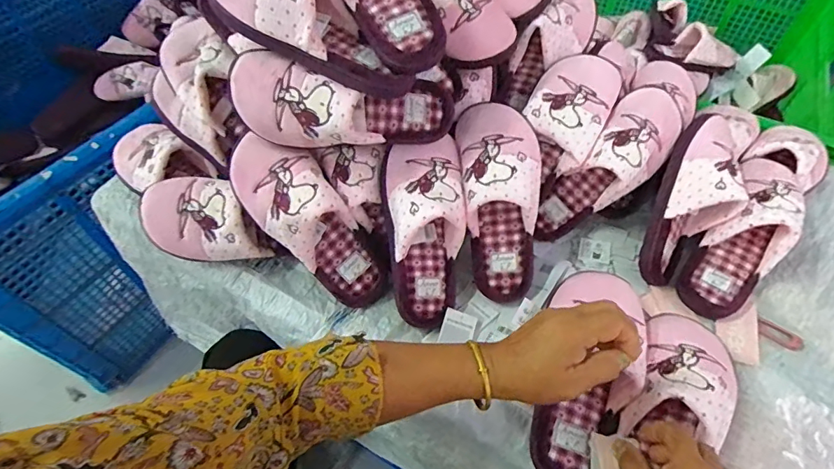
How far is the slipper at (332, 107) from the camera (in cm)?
50.2
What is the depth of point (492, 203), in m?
0.527
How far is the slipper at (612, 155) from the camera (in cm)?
61.4
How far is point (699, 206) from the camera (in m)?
0.561
